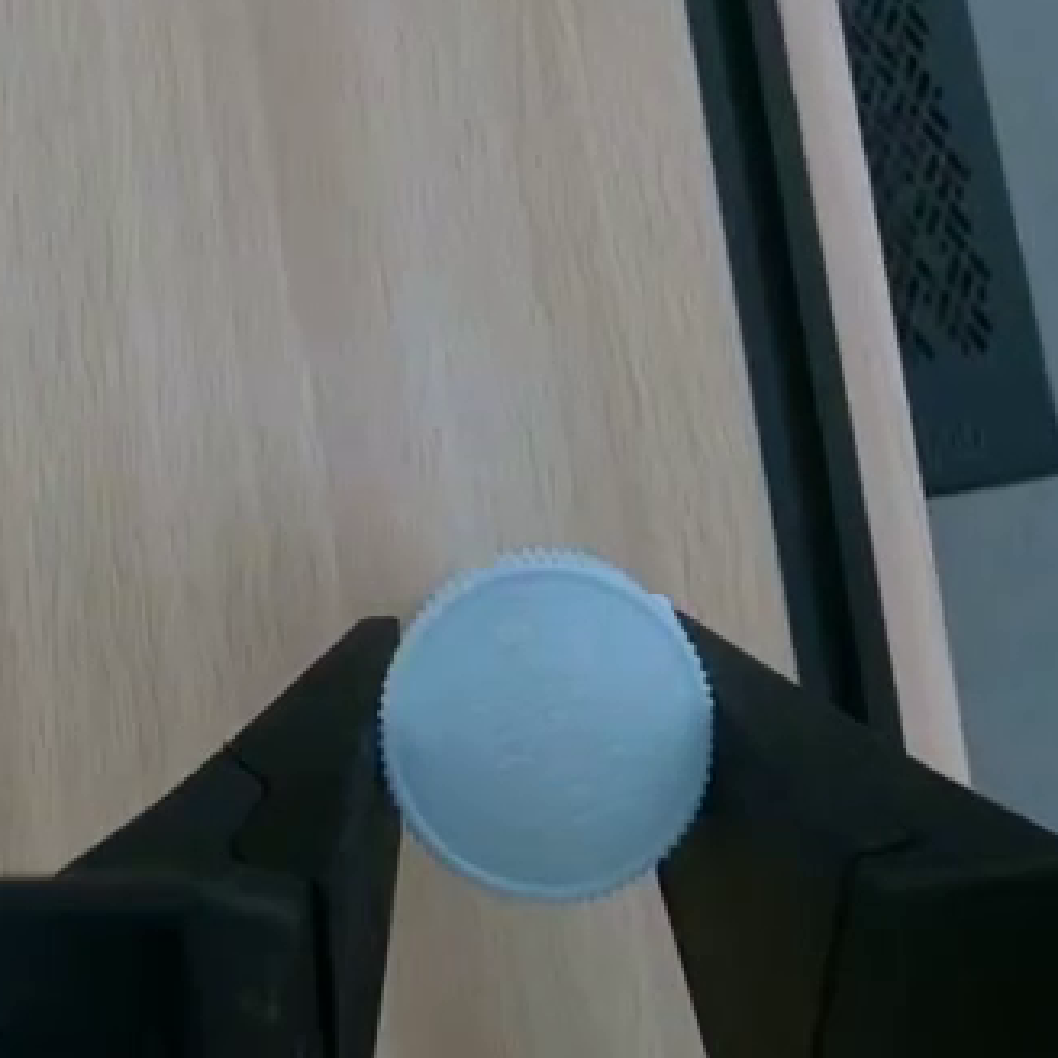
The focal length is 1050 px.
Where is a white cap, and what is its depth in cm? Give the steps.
Position in the image: (543, 688)
Edge pixels: (546, 553), (546, 898)
Apparent size = 898 − 553 = 345 px
Actual size ≈ 2.7 cm
Depth = focal length × actual size ÷ apparent size = 1050 × 2.7 ÷ 345 = 8.2 cm
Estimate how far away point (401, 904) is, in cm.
13.9
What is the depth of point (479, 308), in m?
0.150
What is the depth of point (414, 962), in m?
0.139
